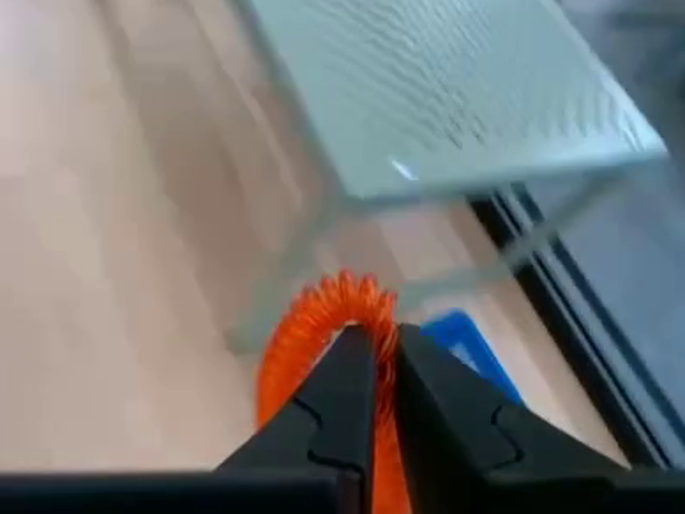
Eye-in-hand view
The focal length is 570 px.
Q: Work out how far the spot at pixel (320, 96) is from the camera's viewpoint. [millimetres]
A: 231 mm
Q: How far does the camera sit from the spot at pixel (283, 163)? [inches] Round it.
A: 16 in
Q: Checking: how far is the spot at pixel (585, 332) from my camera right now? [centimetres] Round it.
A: 43 cm
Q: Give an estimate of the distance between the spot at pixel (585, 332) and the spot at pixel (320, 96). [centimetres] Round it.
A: 30 cm
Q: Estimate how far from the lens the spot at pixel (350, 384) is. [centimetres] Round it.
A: 8 cm
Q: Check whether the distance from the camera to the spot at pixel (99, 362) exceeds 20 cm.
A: yep
